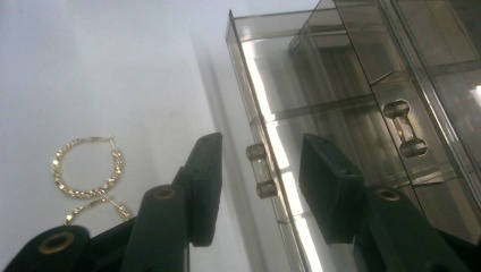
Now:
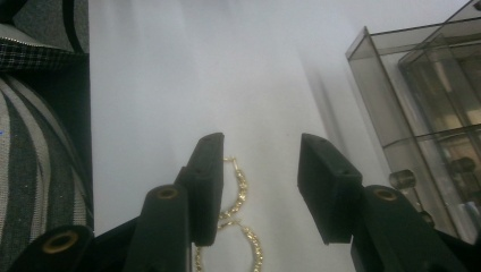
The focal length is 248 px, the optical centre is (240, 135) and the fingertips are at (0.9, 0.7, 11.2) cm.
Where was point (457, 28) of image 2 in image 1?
[321, 17]
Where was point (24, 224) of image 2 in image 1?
out of view
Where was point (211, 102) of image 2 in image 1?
[92, 83]
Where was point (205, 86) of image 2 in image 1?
[87, 66]
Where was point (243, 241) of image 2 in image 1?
[114, 217]
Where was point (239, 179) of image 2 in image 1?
[115, 158]
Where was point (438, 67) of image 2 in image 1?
[308, 55]
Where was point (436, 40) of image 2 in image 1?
[308, 27]
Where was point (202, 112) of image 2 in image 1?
[81, 93]
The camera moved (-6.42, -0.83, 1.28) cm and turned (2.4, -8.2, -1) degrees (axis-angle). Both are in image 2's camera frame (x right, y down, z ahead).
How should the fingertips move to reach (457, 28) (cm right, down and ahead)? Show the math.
In image 1: (321, 17)
Lens distortion: small
With the camera's turn undone = (321, 17) rotated by (-2.4, 8.2, 1) degrees = (363, 25)
Parallax in x = 363 - 457 = -94 px
Pixels from centre = 363 - 240 = 123 px
Depth = (focal length × move right - pixels from centre × move ahead) / parallax = (248 × (-6.42) - 123 × 1.28) / (-94) = (-1592.16 - 157.44) / (-94) = -1749.6 / (-94) = 18.6 cm
Right of the camera ≈ 16.5 cm
Down from the camera ≈ -8.1 cm
From the fingertips = (right, down, depth) - fingertips = (16.5, -8.1, 18.6) - (0.9, 0.7, 11.2) = (15.6, -8.8, 7.4) cm
If I closed now, would that point be between the fingertips? no
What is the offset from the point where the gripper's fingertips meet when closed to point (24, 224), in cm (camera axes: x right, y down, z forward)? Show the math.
In image 1: out of view, so can't triangulate
Estimated depth ≈ 15.2 cm
Right of the camera ≈ -13.4 cm
Down from the camera ≈ 5.5 cm
From the fingertips = (right, down, depth) - fingertips = (-13.4, 5.5, 15.2) - (0.9, 0.7, 11.2) = (-14.3, 4.8, 4.0) cm
If I closed now, would that point be between the fingertips? no
